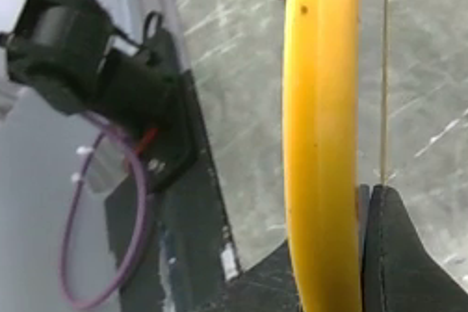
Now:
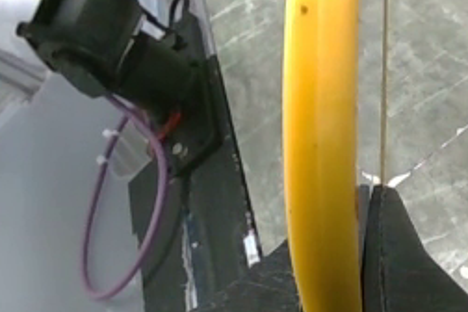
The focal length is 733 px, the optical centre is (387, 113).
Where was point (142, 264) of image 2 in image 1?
[121, 281]
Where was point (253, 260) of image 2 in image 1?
[232, 274]
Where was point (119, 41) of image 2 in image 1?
[95, 56]
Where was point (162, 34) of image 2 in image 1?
[135, 50]
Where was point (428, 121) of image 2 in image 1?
[402, 130]
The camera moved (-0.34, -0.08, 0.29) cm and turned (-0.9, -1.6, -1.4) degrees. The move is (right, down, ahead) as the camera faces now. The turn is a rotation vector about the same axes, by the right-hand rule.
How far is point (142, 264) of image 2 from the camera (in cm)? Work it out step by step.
Match in image 1: (121, 281)
Lens distortion: small
Corrected for the turn = (121, 281) rotated by (0.9, 1.6, 1.4) degrees = (141, 261)
Disparity in y = 261 − 264 = -3 px, too small to triangulate
Estimated depth ≈ 59.7 cm
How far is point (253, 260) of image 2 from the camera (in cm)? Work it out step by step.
Match in image 1: (232, 274)
Lens distortion: small
Corrected for the turn = (232, 274) rotated by (0.9, 1.6, 1.4) degrees = (250, 258)
Disparity in x = 250 − 253 = -3 px, too small to triangulate
Estimated depth ≈ 52.2 cm
